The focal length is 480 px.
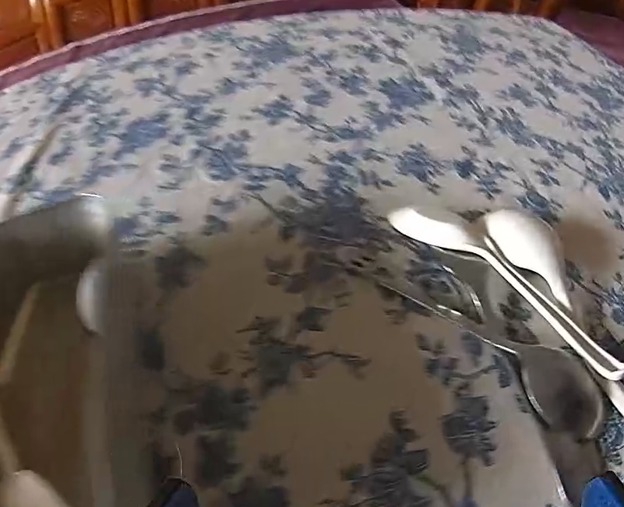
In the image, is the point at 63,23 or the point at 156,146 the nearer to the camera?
the point at 156,146

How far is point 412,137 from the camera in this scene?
0.357 m

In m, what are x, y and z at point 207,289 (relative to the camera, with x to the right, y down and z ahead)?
(-0.056, 0.018, 0.254)

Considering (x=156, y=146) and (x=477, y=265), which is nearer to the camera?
(x=477, y=265)

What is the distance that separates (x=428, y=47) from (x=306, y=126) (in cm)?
23.8

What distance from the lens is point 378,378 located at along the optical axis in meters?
0.208

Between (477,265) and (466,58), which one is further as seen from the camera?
(466,58)

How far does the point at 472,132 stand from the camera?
1.192 feet

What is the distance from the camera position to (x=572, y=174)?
0.324 metres

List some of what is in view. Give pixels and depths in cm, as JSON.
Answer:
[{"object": "bin", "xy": [4, 252], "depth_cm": 23.8}]

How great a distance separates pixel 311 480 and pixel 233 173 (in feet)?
0.722

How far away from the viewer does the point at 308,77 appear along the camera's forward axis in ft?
1.459

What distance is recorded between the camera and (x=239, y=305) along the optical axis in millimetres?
244

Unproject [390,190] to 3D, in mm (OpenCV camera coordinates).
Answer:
(50, -41, 307)

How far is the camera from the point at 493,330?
8.74 inches

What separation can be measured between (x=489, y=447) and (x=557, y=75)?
45.7cm

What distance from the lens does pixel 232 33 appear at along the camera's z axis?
1.865 ft

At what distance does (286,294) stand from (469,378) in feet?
0.333
